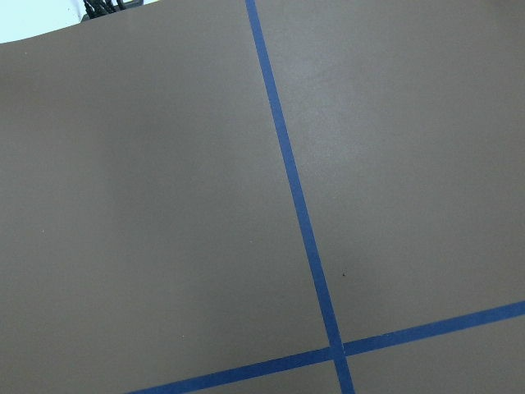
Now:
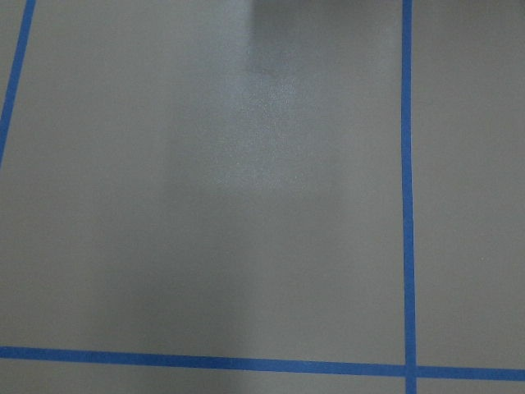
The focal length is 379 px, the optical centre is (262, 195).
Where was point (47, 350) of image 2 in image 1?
[425, 326]
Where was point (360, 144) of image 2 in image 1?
out of view
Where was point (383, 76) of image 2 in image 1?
out of view
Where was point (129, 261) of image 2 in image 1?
[466, 211]
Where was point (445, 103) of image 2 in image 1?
out of view
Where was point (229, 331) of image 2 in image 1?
out of view
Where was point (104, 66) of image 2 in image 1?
[346, 43]
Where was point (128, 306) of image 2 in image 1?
[489, 256]
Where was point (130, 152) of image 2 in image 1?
[411, 109]
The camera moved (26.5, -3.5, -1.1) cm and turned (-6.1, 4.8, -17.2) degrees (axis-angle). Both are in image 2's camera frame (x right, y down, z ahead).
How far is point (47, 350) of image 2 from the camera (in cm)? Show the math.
Same point in image 1: (425, 326)
Lens distortion: small
With the camera's turn undone = (425, 326) rotated by (6.1, -4.8, 17.2) degrees = (347, 315)
Shift in x = 347 - 47 = 300 px
Pixels from centre = 347 - 262 = 85 px
Depth = (focal length * move right - pixels from centre * move ahead) / shift = (379 * 26.5 - 85 * (-1.1)) / 300 = (10043.5 - (-93.5)) / 300 = 10137 / 300 = 33.8 cm
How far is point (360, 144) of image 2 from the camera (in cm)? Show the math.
Same point in image 1: out of view, so can't triangulate
Depth by eye: about 38.1 cm
